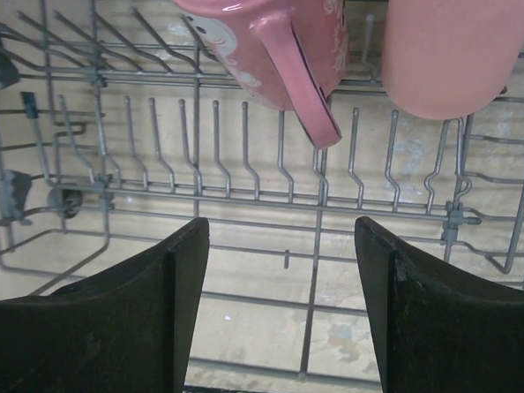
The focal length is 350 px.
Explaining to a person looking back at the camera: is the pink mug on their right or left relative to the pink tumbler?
right
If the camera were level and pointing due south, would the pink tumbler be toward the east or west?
west
